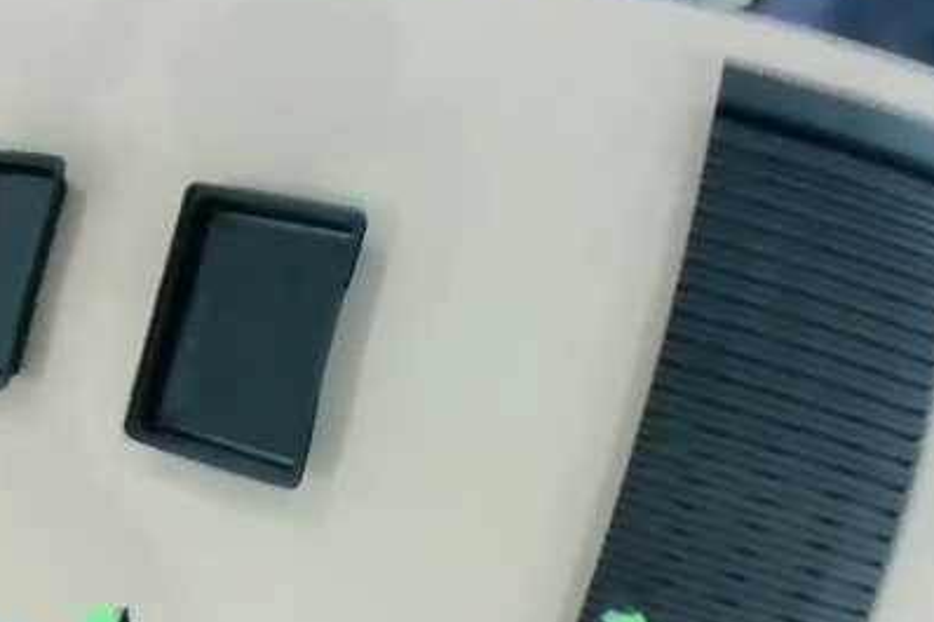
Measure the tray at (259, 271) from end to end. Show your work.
Physical size ≈ 18.8 cm
Edge pixels: (209, 463), (278, 195)
Size in the image = √((278 − 209)² + (463 − 195)²) = 277 px
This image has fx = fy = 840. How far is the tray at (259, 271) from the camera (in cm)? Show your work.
Depth = focal length × physical size / size in the image = 840 × 18.8 / 277 = 57.0 cm
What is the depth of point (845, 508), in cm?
44.0
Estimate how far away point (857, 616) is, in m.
0.432
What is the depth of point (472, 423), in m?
0.537
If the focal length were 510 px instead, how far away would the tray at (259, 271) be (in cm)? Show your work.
Depth = focal length × physical size / size in the image = 510 × 18.8 / 277 = 34.6 cm
